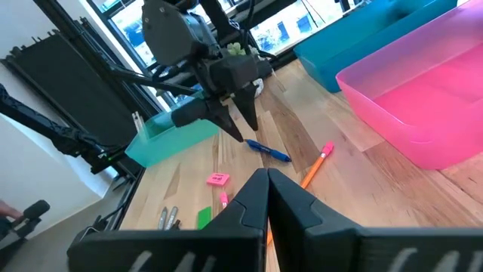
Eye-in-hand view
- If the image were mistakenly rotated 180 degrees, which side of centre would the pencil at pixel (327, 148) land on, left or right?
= left
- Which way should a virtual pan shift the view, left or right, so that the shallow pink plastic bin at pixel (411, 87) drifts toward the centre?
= right
